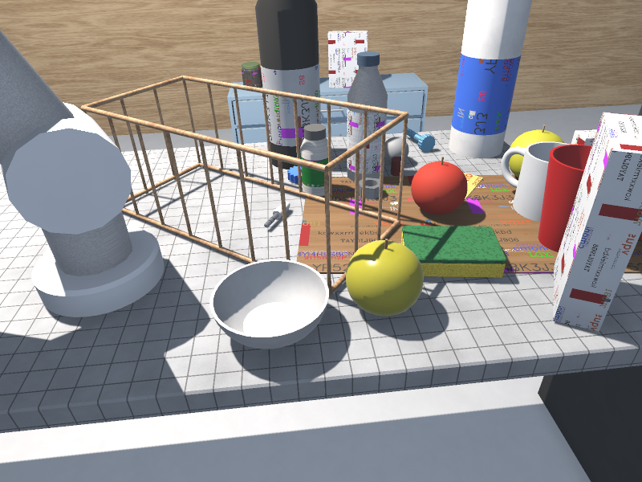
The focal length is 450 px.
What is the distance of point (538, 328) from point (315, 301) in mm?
211

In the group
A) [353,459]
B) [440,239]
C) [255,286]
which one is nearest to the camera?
[255,286]

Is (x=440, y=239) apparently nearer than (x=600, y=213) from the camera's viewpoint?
No

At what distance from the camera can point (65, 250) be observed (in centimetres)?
44.1

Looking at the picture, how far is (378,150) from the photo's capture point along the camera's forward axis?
2.165ft

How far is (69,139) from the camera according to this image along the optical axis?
377mm

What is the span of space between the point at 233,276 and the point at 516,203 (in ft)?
1.26

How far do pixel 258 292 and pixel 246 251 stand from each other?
0.320 feet

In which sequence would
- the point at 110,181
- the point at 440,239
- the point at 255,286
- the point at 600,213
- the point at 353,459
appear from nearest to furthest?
1. the point at 600,213
2. the point at 110,181
3. the point at 255,286
4. the point at 440,239
5. the point at 353,459

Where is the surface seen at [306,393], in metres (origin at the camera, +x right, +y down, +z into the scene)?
(-0.013, 0.131, 0.392)

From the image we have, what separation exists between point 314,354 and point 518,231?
0.31m

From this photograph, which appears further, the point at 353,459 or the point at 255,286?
the point at 353,459

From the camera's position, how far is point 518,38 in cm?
65.5

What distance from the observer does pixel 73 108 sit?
0.45 meters

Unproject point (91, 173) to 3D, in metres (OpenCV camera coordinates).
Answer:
(-0.202, -0.059, 0.398)

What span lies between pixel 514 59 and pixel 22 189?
65.0cm

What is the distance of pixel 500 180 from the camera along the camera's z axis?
2.223 ft

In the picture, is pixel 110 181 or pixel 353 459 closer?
pixel 110 181

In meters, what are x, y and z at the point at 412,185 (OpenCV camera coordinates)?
(0.119, -0.071, 0.587)

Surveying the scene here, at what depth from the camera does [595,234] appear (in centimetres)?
37.2

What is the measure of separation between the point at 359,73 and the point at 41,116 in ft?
1.28

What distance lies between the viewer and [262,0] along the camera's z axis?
0.62 m

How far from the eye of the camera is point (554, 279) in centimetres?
47.8
